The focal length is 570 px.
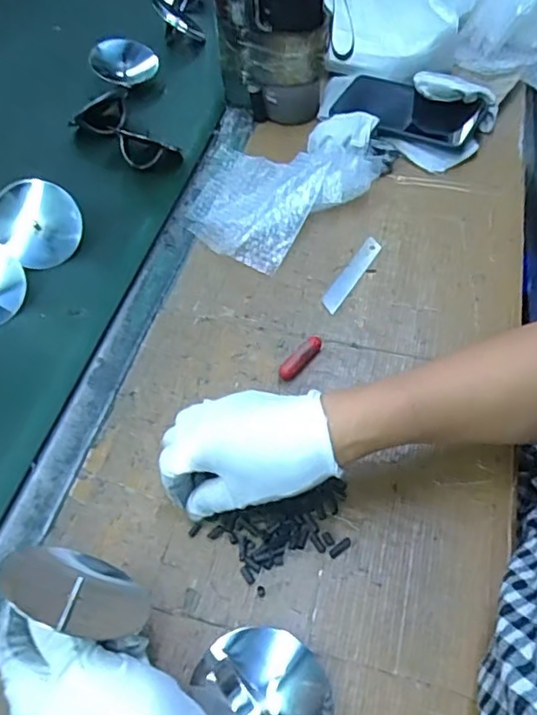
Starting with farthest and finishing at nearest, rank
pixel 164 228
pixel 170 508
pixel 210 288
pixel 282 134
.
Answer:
pixel 282 134, pixel 164 228, pixel 210 288, pixel 170 508

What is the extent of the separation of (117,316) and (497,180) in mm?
428

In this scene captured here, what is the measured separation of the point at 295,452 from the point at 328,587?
3.94 inches

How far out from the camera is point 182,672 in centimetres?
34.4

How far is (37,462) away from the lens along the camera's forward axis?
43.0 centimetres

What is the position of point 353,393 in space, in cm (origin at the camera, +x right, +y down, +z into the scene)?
(5.4, 2.3, 35.9)

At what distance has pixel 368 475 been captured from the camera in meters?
0.419

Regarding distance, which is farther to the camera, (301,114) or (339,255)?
(301,114)

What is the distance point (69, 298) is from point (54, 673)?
348 mm

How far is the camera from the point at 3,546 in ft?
1.281

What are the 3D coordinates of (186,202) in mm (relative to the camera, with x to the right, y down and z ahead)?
(-89, -167, 615)

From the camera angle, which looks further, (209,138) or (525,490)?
(209,138)

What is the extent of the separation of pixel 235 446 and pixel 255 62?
479 mm

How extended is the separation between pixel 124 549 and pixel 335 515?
15.0 cm

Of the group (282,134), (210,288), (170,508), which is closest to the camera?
(170,508)

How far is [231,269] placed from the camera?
0.546m

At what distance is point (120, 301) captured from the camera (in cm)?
54.0

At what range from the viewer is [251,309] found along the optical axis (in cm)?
51.9

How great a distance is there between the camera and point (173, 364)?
1.594 feet

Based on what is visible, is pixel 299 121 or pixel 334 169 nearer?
pixel 334 169

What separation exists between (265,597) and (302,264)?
310mm

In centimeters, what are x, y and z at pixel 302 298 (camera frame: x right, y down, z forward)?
(3.2, -5.4, 52.6)

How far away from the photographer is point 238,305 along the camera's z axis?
52.3 cm
